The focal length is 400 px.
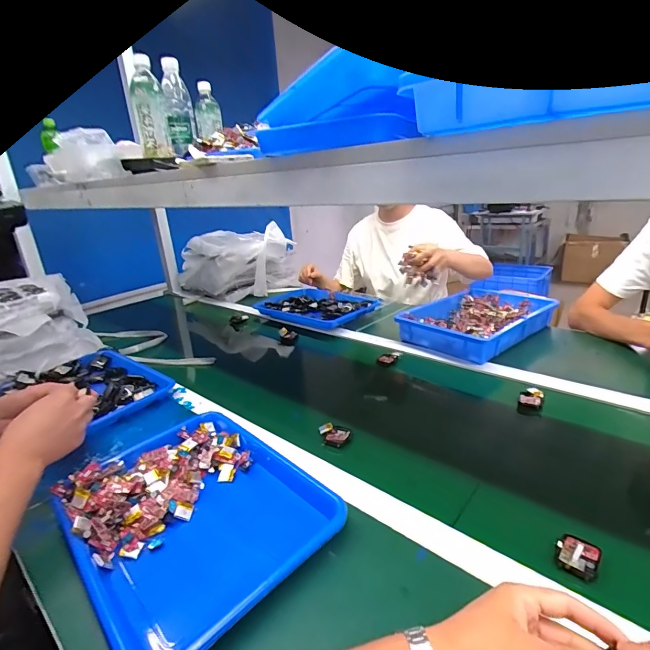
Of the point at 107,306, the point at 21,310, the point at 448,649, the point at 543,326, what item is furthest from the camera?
the point at 107,306

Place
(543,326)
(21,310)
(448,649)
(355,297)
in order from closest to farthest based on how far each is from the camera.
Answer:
1. (448,649)
2. (21,310)
3. (543,326)
4. (355,297)

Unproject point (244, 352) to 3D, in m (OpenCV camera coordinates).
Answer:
(-0.271, 0.093, 1.331)

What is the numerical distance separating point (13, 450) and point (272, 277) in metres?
0.984

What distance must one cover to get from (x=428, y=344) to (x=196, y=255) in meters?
0.869

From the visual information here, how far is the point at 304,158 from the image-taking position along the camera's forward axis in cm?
41.5

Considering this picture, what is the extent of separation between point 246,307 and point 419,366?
632 millimetres

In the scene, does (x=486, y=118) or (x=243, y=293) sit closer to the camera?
(x=486, y=118)

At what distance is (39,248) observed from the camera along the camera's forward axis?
1.155m

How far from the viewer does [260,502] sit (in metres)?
0.514

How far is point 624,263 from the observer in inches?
35.60

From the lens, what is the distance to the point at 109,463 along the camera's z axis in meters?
0.547

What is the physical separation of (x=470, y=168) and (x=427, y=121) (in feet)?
0.168

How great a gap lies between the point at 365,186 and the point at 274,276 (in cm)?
100.9

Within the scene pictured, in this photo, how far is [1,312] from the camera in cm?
81.6

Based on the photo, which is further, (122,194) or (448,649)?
(122,194)

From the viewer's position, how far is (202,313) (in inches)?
59.76

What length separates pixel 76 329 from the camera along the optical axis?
933 mm

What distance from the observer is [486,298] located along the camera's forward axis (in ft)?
3.515

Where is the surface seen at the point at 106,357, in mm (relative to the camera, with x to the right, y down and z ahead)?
(-501, 74, 907)

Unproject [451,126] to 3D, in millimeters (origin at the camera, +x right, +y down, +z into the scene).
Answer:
(97, -152, 303)

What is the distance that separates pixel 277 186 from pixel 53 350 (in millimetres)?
768

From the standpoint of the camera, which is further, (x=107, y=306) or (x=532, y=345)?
(x=107, y=306)
